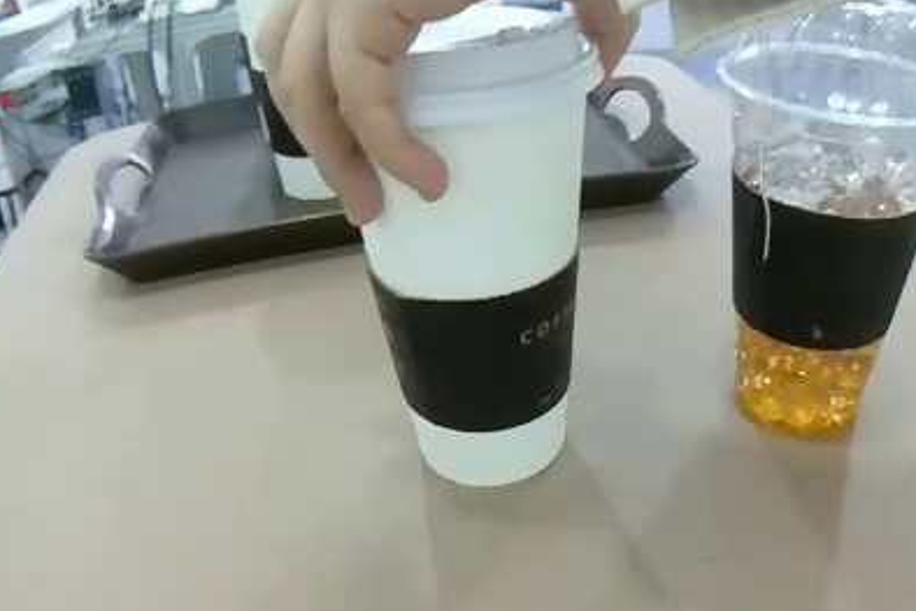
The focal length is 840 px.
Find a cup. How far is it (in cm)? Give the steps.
Pixel: (470, 268)
Edge pixels: (363, 234), (576, 254)
Span in the image = √((576 − 363)² + (254 − 234)²) = 214 px
True span ≈ 7.1 cm
Distance from the camera = focal length × true span / span in the image = 840 × 7.1 / 214 = 27.9 cm
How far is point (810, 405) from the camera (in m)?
0.338
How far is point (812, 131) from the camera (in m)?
0.252
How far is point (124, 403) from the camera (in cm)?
37.1
